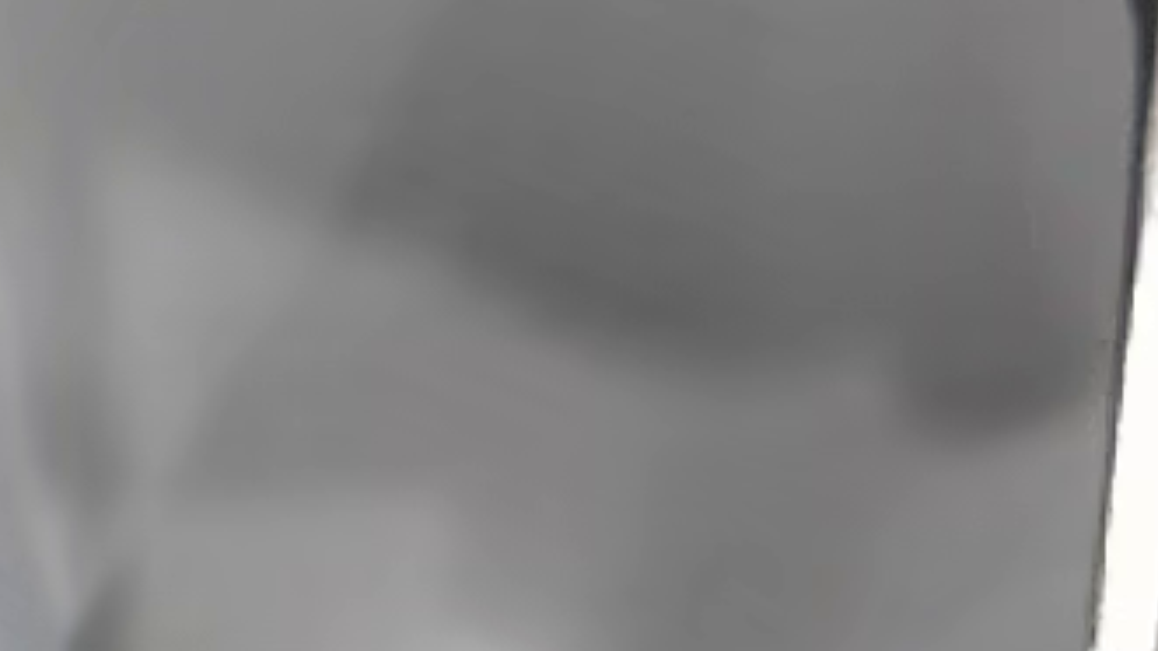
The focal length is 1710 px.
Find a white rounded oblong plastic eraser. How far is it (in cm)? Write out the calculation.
Location: (551, 225)
Endpoints: (53, 571), (1092, 557)
Apparent span = sqrt((1092 - 53)^2 + (571 - 557)^2) = 1039 px
Real span: about 6.0 cm
Distance = focal length * real span / apparent span = 1710 * 6.0 / 1039 = 9.9 cm
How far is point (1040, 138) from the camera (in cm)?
8.8
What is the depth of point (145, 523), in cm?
9.8
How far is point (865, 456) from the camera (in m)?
0.10
